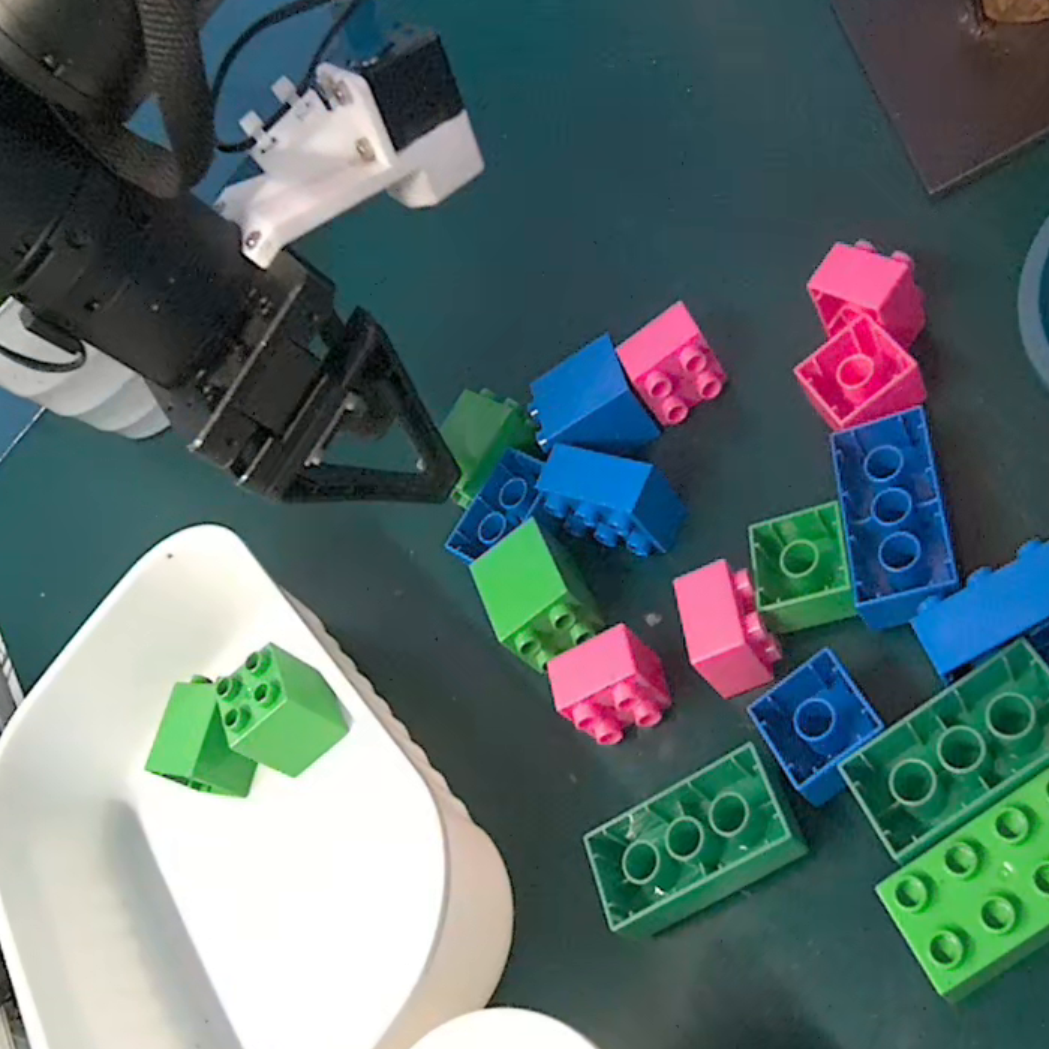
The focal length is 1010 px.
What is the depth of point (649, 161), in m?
0.48
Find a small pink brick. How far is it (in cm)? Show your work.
Location: (607, 681)
Edge pixels: (559, 712), (658, 662)
Size in the image = sqrt((658 - 559)^2 + (712 - 662)^2) = 111 px
Physical size ≈ 3.7 cm
Distance from the camera = focal length * physical size / size in the image = 1010 * 3.7 / 111 = 33.7 cm
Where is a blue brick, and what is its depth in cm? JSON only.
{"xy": [896, 525], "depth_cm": 32.0}
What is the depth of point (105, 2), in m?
0.25
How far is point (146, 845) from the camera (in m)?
0.46
